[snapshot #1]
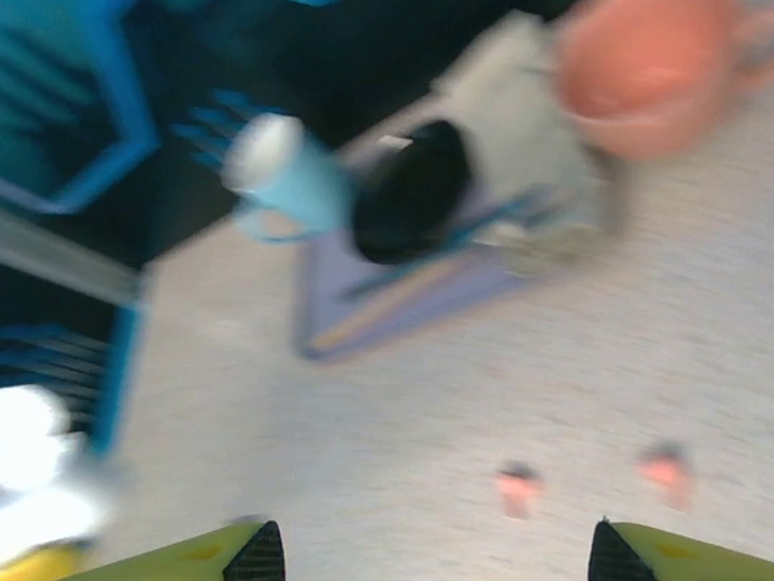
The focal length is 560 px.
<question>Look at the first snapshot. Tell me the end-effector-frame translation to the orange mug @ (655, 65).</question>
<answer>right by 6.3 inches / up by 2.9 inches / forward by 14.7 inches</answer>
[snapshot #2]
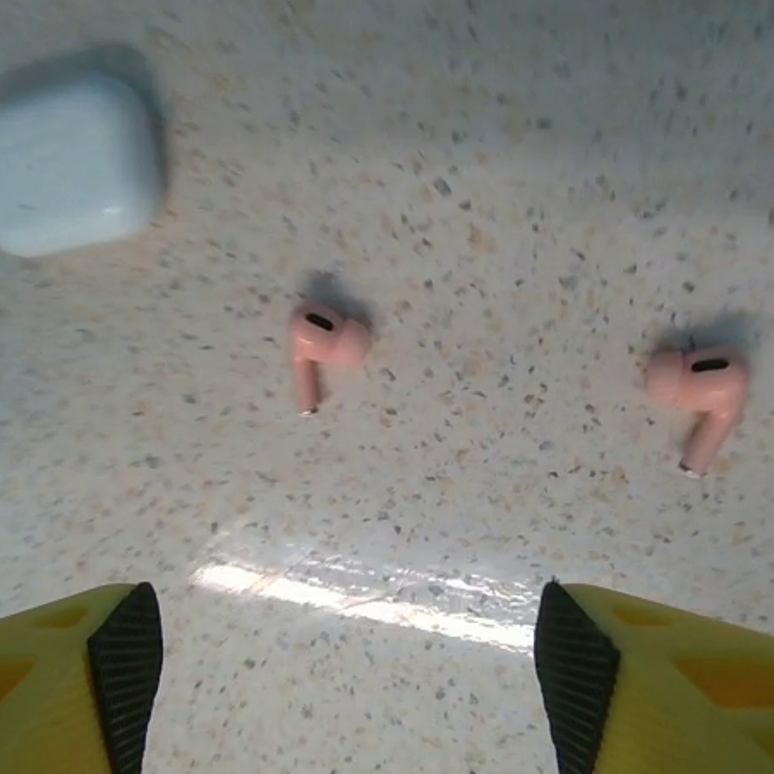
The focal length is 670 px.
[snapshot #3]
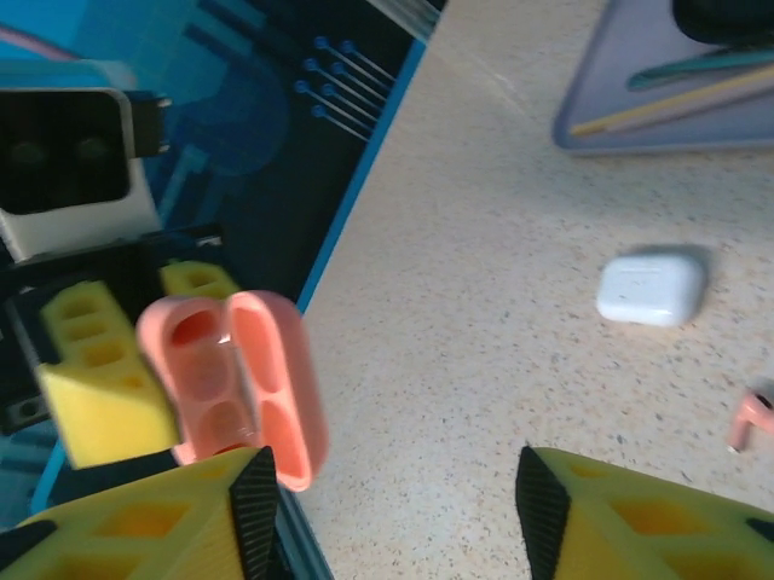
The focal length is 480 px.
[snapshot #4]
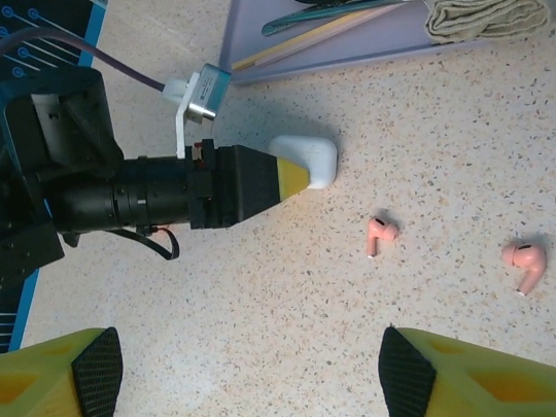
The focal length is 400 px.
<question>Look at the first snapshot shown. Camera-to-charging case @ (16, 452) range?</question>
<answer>~6.5 inches</answer>
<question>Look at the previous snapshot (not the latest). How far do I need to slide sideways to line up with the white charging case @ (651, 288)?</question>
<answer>right by 6.0 inches</answer>
